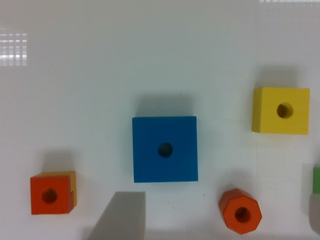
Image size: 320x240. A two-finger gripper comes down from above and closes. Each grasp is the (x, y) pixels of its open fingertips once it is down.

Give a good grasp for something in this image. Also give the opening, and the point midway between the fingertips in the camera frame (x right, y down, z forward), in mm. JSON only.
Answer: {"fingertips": [[125, 147], [204, 146]], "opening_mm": 90, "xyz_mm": [5, 32, 350]}

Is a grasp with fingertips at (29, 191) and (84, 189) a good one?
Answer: Yes

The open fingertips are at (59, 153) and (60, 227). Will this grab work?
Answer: Yes

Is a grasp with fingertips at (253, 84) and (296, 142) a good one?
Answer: Yes

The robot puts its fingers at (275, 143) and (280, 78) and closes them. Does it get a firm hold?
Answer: Yes

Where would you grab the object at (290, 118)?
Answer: [[244, 110], [310, 111]]

